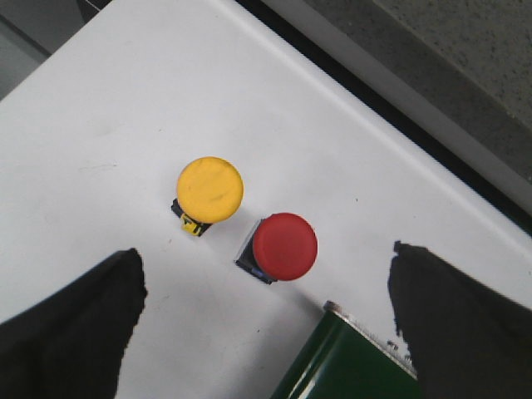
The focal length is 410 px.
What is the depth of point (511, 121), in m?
0.279
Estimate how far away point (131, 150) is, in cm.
30.6
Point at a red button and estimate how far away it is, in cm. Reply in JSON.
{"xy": [285, 241], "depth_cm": 23.8}
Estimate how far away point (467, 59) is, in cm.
27.1
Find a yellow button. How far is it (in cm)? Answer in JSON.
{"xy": [209, 183], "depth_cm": 23.6}
